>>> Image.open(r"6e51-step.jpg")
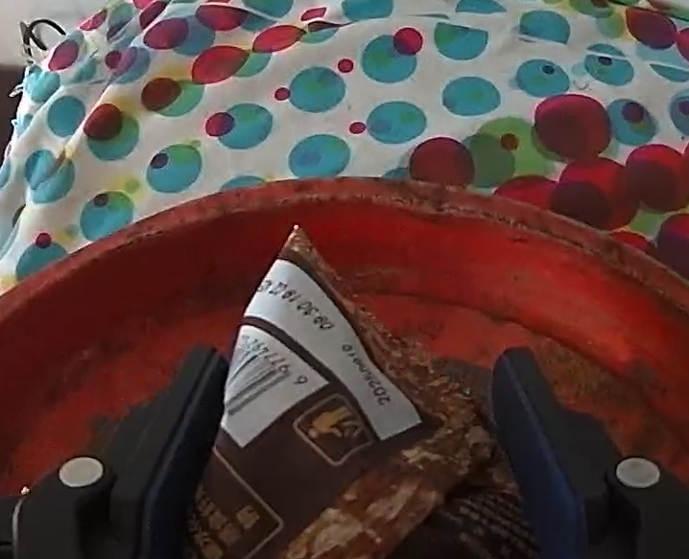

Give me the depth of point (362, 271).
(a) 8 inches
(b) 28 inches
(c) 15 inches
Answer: (a)
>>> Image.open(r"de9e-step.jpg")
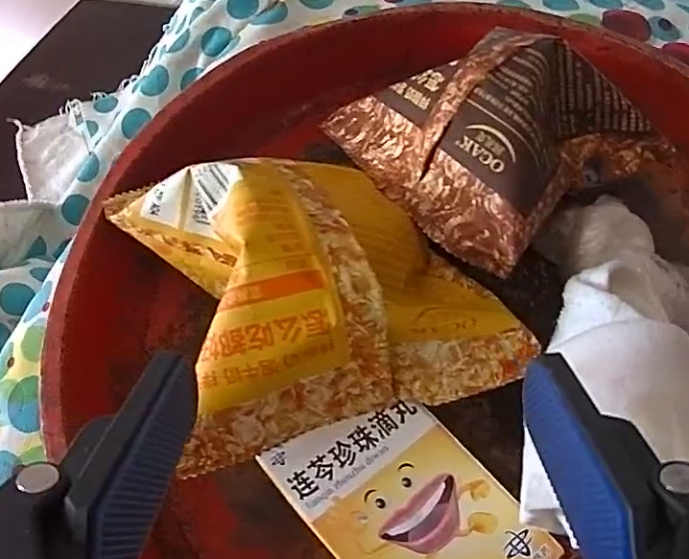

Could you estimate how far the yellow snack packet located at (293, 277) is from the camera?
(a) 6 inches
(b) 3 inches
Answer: (a)
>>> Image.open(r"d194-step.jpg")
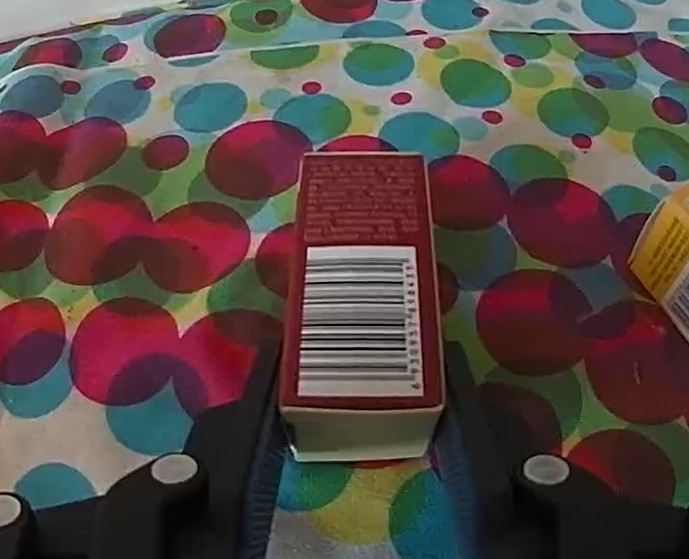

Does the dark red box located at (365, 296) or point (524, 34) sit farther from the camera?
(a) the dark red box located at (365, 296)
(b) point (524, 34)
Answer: (b)
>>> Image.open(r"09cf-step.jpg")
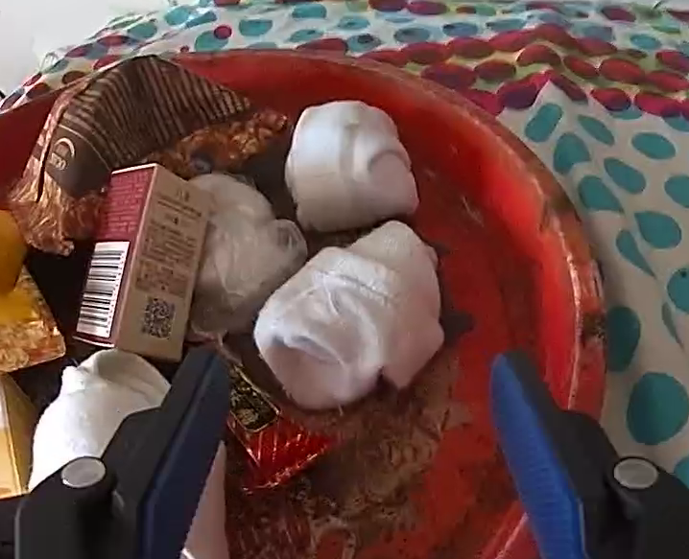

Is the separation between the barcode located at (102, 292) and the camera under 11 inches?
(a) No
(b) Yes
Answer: (b)
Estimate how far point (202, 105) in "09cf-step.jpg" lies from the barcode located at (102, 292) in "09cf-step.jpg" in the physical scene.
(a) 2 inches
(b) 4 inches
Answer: (b)
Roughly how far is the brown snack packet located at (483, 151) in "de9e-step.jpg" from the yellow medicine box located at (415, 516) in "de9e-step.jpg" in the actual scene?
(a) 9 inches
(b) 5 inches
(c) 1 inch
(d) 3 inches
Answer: (b)
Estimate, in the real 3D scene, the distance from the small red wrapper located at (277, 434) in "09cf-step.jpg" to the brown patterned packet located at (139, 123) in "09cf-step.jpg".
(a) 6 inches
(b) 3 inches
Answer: (a)
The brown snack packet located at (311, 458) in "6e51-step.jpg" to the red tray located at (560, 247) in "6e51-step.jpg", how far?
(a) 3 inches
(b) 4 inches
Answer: (b)
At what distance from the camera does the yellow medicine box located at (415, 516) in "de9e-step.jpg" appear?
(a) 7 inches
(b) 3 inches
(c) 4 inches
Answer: (a)
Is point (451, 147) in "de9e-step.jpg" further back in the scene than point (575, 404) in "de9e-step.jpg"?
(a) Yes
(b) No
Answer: (a)
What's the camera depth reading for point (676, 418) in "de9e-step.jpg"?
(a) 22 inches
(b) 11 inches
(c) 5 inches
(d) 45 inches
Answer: (c)
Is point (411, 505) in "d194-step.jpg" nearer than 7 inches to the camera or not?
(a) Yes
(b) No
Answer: (a)
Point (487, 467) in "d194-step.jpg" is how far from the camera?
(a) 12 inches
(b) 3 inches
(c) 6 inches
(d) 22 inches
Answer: (b)
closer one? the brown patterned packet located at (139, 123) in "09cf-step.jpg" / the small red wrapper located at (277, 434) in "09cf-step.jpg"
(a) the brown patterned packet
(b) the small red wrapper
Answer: (b)
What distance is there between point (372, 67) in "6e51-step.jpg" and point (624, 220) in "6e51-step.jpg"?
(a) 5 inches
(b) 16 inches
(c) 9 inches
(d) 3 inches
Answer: (a)
